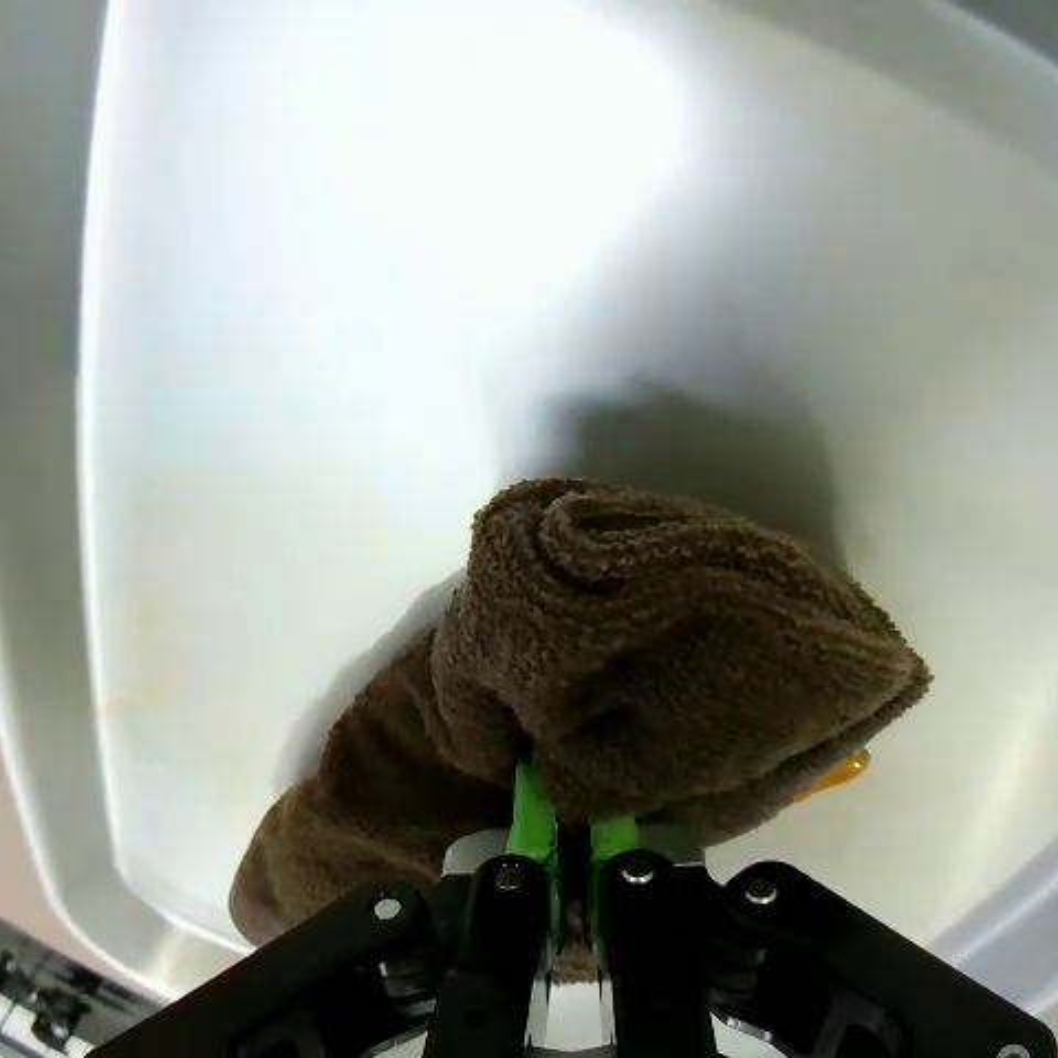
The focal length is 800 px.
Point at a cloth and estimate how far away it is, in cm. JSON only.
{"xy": [644, 640], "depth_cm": 10.7}
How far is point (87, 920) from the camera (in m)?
0.255
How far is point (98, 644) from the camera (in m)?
0.196
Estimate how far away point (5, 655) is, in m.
0.175
